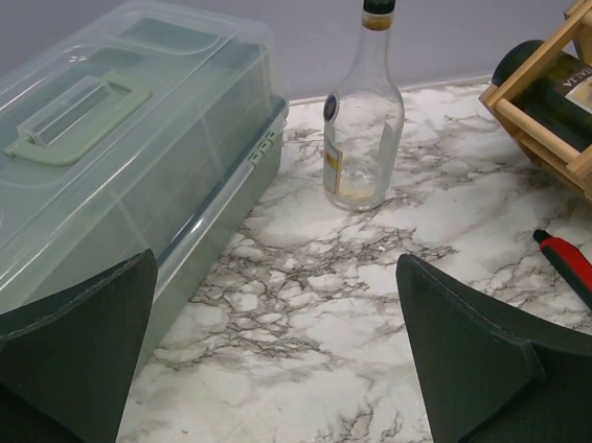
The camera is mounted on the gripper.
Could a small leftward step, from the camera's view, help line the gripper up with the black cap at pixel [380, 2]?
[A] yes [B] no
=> [B] no
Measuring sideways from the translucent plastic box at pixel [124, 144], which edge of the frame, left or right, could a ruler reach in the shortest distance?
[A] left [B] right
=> [A] left
